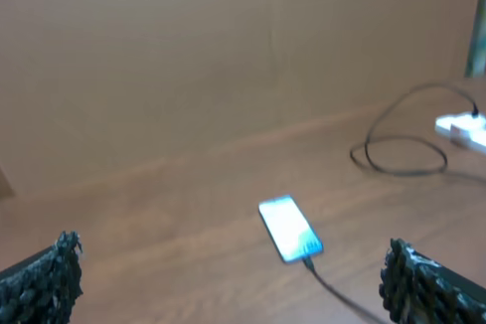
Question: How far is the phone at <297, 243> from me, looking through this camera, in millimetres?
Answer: 579 mm

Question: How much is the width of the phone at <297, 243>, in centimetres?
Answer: 7.2 cm

